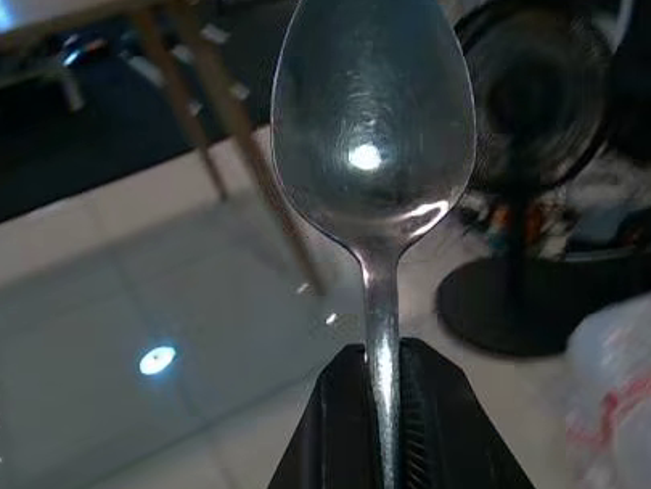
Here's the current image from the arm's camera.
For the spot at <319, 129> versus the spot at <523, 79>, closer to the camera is the spot at <319, 129>.
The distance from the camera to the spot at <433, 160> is 12 centimetres.
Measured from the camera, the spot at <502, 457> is 8 centimetres away.
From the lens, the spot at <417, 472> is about 8 centimetres away.
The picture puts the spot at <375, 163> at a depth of 12 centimetres.
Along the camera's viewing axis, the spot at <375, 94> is 13 centimetres out.
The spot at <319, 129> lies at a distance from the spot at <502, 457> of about 7 centimetres.
